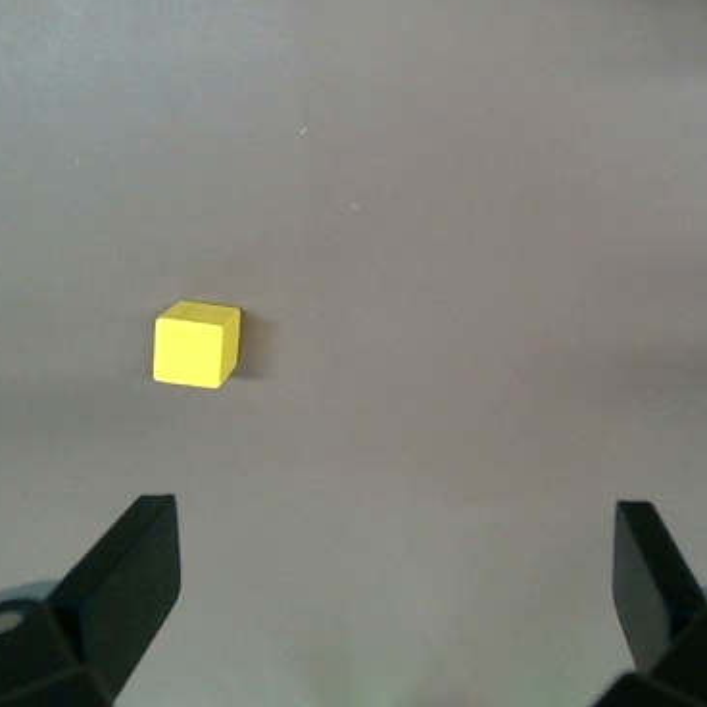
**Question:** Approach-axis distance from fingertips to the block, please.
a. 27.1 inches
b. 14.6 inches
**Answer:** b. 14.6 inches

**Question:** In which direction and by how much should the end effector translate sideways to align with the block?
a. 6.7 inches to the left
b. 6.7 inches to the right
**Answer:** a. 6.7 inches to the left

